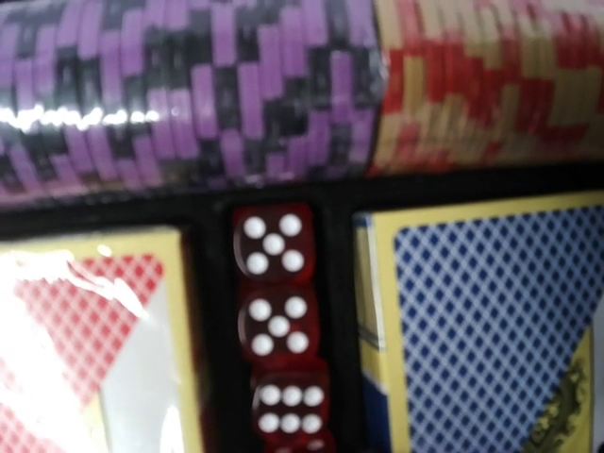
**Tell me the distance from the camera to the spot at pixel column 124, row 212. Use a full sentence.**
The z-distance from the camera to the spot at pixel column 124, row 212 is 9.1cm.

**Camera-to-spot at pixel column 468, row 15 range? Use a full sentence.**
Measured from the camera, the spot at pixel column 468, row 15 is 7.1cm away.

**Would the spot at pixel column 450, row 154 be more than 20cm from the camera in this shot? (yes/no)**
No.

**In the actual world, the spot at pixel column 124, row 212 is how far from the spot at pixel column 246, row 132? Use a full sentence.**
Measured point to point, the spot at pixel column 124, row 212 and the spot at pixel column 246, row 132 are 3.4cm apart.

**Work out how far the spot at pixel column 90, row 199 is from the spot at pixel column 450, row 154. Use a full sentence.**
A straight line from the spot at pixel column 90, row 199 to the spot at pixel column 450, row 154 would be 6.5cm long.

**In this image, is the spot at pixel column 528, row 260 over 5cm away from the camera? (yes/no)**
Yes.

